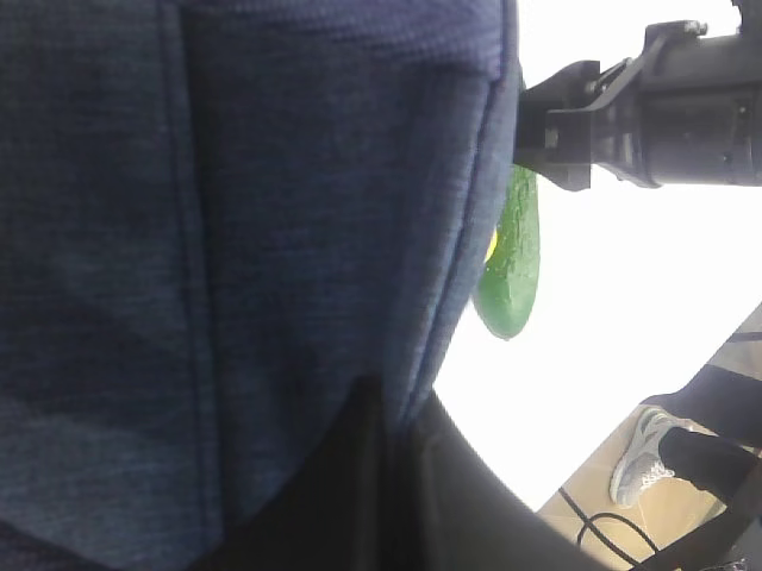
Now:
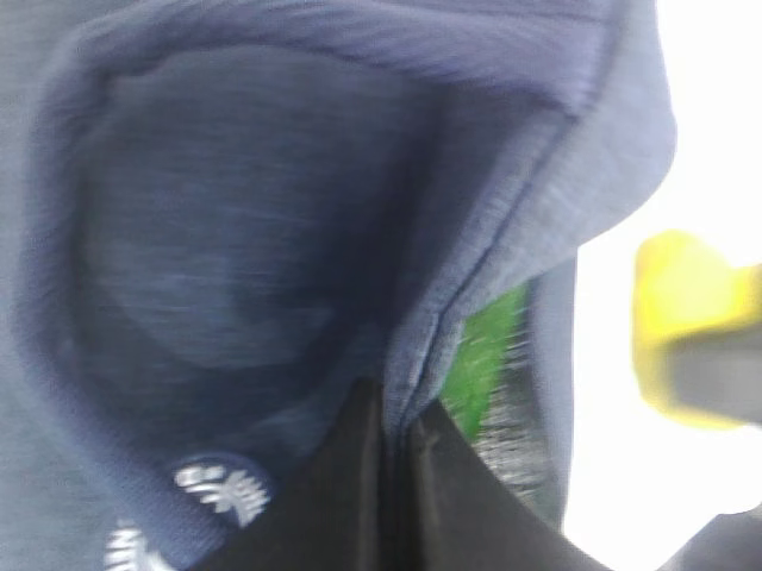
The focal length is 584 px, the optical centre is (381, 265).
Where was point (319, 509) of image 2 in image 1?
on the gripper
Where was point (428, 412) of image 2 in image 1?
on the gripper
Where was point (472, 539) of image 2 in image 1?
on the gripper
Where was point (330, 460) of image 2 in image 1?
on the gripper
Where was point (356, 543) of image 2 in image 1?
on the gripper
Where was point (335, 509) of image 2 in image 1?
on the gripper
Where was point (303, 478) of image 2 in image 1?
on the gripper
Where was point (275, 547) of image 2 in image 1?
on the gripper
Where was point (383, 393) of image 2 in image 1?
on the gripper
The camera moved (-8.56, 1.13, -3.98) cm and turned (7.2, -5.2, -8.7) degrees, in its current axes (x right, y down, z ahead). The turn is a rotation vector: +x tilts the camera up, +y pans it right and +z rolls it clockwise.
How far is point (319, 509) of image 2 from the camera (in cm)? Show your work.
Same point in image 1: it moves with the camera, so can't triangulate
Depth ≈ 7.3 cm
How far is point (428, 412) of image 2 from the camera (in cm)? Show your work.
Same point in image 1: it moves with the camera, so can't triangulate
Depth ≈ 10.0 cm
